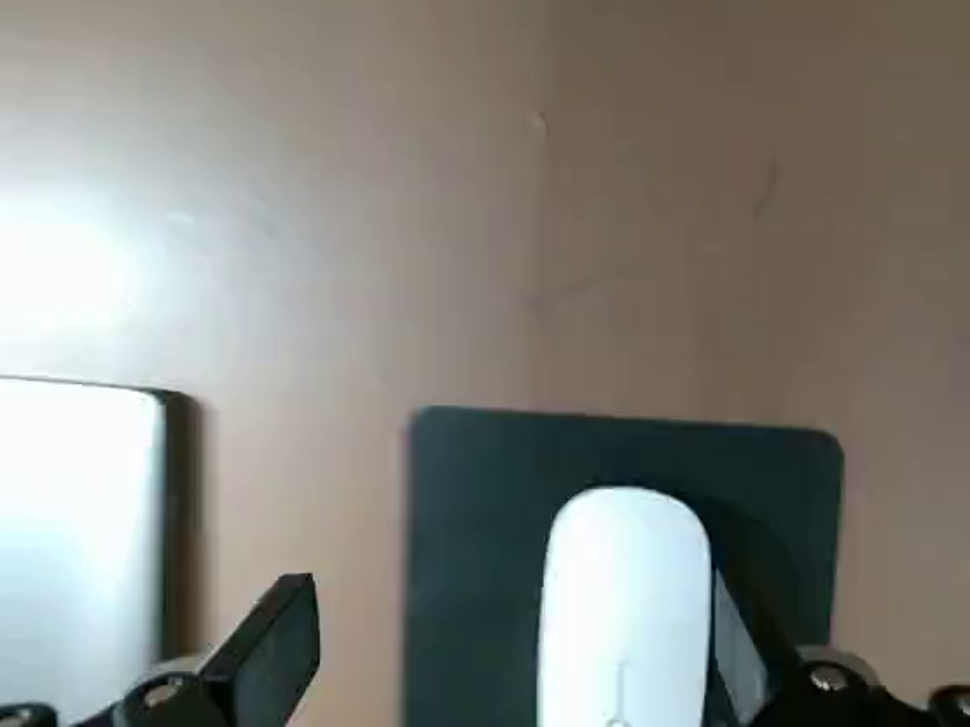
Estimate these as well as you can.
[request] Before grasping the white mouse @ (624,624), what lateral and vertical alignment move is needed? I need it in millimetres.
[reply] 31 millimeters right, 53 millimeters down.
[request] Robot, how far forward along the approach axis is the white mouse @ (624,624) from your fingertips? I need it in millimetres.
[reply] Approx. 72 millimeters.
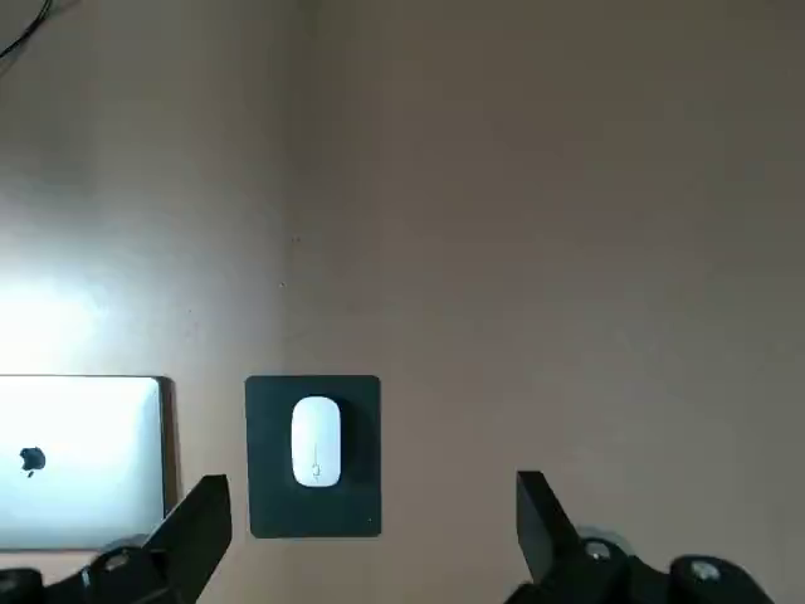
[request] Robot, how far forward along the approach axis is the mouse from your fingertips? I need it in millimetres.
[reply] Approx. 394 millimeters.
